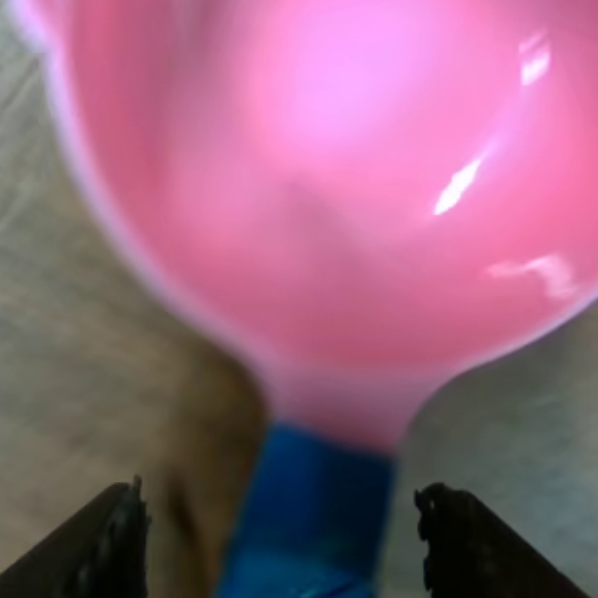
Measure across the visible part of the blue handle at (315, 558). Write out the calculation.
Real size ~ 1.9 cm
Opposite edges: (235, 535), (373, 575)
Size in the image = sqrt((373 - 235)**2 + (575 - 535)**2) = 144 px
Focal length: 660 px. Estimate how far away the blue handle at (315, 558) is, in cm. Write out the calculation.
Distance from the camera = focal length * real size / size in the image = 660 * 1.9 / 144 = 8.7 cm
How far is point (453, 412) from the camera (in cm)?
11.6
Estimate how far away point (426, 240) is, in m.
0.10
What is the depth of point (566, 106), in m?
0.10
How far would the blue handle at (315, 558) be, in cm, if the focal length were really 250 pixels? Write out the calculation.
Distance from the camera = focal length * real size / size in the image = 250 * 1.9 / 144 = 3.3 cm
